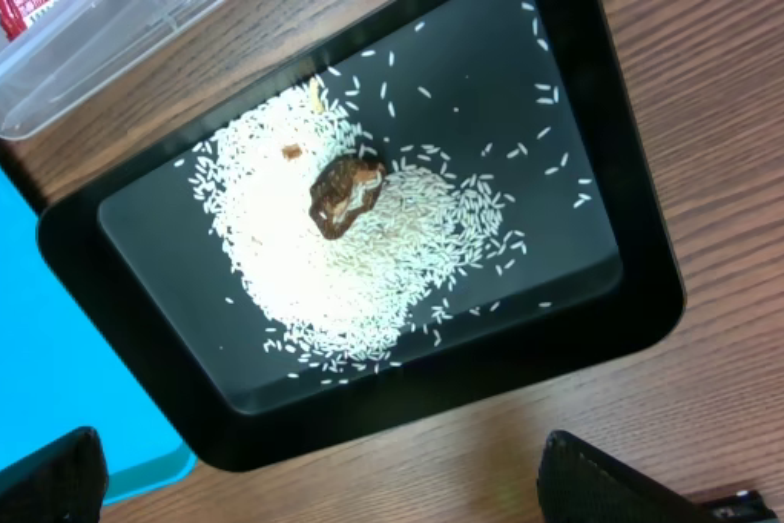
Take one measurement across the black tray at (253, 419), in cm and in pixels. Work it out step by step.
Physical size ≈ 27.1 cm
Edges: (86, 309), (637, 139)
Size in pixels = √((637 − 86)² + (309 − 139)²) = 577 px
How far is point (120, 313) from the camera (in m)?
0.284
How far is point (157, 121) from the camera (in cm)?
25.7
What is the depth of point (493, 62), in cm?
22.1
